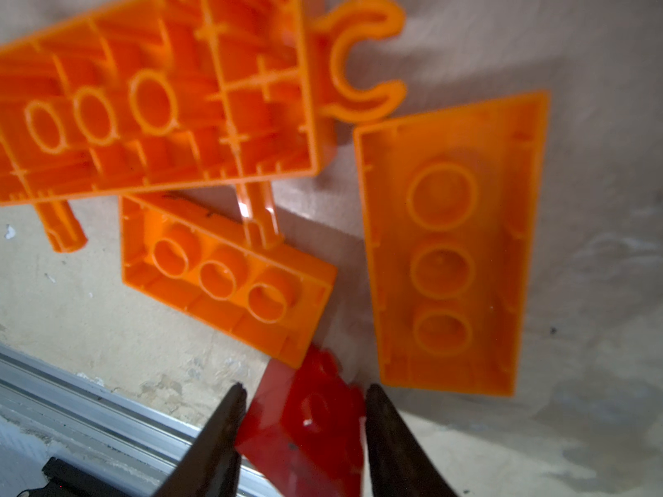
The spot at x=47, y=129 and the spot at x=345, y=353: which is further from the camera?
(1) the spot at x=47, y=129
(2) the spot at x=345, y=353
(2)
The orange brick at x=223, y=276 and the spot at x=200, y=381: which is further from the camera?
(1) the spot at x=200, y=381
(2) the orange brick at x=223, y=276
(1)
